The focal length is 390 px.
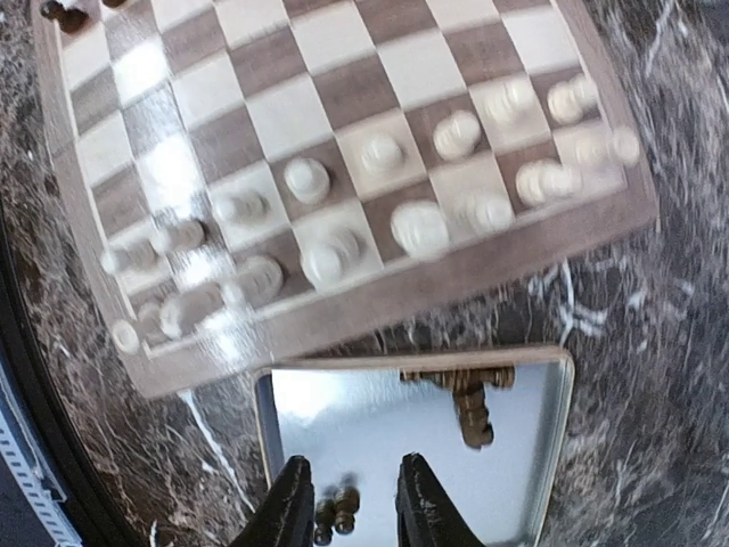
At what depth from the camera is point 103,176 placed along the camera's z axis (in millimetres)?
163

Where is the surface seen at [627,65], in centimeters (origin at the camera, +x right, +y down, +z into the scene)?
(15.7, -12.0, 16.5)

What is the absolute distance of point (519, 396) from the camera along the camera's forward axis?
19.5 centimetres

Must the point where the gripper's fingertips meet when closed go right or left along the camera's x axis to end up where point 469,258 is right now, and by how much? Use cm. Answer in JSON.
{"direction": "right", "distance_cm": 4.9}

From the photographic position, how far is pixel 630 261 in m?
0.182

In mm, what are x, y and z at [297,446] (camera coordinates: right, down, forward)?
(-32, 97, 206)

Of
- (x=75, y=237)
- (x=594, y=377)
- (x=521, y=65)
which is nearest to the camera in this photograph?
(x=521, y=65)

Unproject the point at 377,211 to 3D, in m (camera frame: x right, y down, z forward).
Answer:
(0.010, -0.026, 0.160)

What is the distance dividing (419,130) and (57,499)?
1.253 ft

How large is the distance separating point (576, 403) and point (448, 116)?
17.5cm

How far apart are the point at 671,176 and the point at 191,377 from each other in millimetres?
288

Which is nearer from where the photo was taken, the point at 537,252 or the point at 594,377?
the point at 537,252

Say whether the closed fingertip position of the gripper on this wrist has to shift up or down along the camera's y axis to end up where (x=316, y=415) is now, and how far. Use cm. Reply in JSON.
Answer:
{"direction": "down", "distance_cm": 2.4}

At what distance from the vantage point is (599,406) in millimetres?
195

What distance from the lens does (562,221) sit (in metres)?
0.157

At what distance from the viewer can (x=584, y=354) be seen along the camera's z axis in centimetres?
19.1

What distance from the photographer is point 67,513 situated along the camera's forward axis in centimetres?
23.2

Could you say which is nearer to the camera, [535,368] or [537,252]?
[537,252]

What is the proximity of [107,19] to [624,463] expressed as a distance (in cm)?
41.5

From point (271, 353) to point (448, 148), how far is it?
0.117 m

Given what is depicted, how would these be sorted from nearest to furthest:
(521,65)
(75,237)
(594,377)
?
(521,65)
(75,237)
(594,377)

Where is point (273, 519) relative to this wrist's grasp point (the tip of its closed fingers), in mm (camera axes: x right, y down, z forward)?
(-16, -5, -29)

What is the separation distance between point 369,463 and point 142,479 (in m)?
0.159

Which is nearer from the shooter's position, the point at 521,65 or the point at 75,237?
the point at 521,65

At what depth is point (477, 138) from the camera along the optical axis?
0.153m

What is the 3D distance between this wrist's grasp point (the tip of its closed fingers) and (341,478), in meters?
0.133

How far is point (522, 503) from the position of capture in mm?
207
